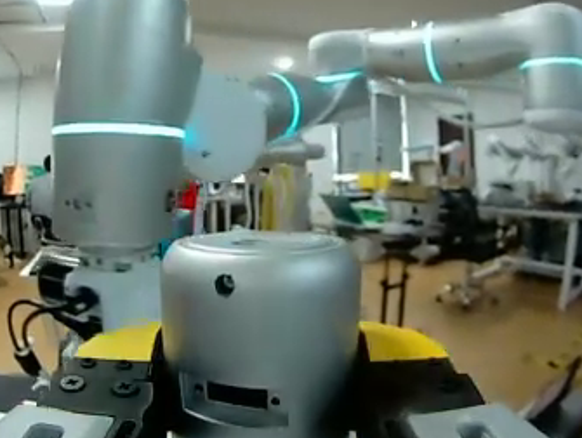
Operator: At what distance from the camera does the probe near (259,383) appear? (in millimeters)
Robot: 73 millimeters
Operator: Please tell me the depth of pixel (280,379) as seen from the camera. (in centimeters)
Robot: 7.4 centimeters
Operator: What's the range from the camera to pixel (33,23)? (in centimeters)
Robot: 256.7 centimeters
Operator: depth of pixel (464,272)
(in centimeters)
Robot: 340.9 centimeters
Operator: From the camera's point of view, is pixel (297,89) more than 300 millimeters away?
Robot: yep
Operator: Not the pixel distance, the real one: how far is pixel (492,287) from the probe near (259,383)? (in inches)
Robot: 134.1 inches
